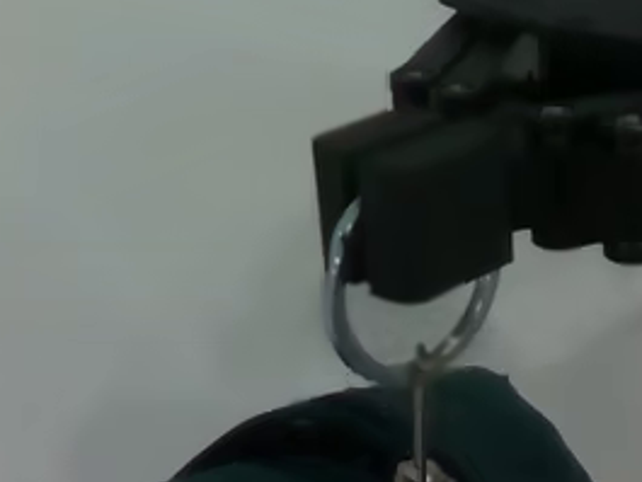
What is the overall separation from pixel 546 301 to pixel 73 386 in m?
0.155

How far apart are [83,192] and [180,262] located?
0.047 meters

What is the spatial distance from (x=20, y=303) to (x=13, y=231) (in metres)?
0.032

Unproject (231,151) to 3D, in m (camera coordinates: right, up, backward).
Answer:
(-0.032, 0.032, -0.524)

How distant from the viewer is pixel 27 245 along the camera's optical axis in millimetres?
490

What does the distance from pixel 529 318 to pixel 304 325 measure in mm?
72

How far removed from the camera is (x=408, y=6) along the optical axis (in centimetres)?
58.1

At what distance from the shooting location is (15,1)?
22.47 inches

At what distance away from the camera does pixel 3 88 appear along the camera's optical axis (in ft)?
1.769

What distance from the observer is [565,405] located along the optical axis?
460 millimetres

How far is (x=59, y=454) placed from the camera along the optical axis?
0.438 m

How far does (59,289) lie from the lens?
479 millimetres

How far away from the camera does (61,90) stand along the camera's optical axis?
0.540 meters

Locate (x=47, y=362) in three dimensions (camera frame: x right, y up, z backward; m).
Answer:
(-0.086, -0.038, -0.459)
